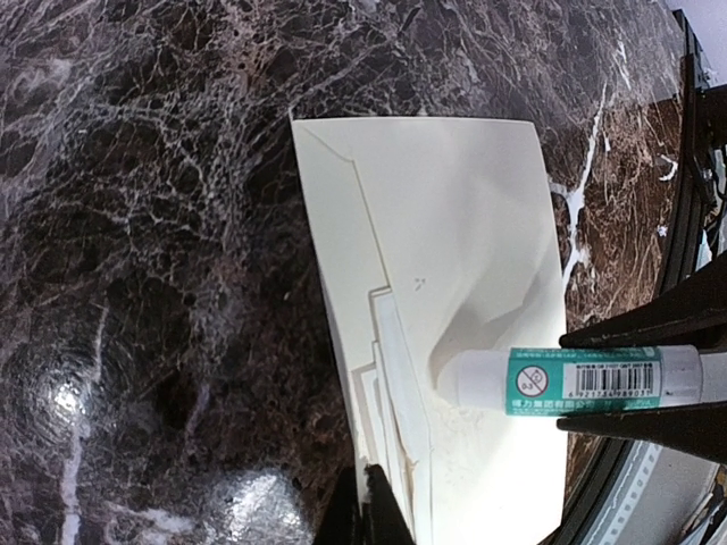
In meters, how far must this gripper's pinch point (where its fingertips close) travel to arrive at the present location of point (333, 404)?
0.030

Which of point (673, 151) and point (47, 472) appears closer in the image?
point (47, 472)

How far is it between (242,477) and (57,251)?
85 millimetres

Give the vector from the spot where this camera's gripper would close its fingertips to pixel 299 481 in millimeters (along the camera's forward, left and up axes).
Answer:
(21, 20, -13)

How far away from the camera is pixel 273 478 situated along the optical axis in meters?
0.110

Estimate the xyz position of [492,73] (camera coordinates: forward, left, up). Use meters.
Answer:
(0.146, -0.060, 0.086)

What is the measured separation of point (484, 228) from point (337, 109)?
0.225 ft

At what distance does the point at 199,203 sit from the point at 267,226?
0.021m

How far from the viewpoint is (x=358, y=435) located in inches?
4.72

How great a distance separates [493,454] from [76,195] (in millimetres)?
176

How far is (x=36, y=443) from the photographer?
80mm

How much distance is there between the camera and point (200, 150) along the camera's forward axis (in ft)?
0.330

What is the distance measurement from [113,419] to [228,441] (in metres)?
0.035

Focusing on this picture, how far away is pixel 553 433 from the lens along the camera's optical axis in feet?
0.533

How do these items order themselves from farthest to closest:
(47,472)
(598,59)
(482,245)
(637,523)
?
(637,523), (598,59), (482,245), (47,472)

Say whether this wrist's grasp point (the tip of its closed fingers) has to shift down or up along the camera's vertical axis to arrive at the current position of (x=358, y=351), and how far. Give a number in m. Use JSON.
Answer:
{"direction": "up", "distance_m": 0.030}

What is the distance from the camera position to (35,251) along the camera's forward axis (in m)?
0.082

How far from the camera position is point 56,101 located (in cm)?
8.2

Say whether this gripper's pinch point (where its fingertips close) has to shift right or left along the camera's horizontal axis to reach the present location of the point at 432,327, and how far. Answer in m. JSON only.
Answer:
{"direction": "right", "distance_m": 0.024}

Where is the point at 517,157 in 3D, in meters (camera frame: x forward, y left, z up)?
(0.149, -0.069, 0.049)

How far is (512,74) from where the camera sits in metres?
0.151

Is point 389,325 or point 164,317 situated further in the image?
point 389,325

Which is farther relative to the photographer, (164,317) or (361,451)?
(361,451)

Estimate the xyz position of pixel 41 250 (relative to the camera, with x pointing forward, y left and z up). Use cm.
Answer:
(8.2, 8.5, 0.6)

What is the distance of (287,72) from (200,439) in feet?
0.376

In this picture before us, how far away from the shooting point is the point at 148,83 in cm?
9.3

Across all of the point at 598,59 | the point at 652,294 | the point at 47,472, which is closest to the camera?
the point at 47,472
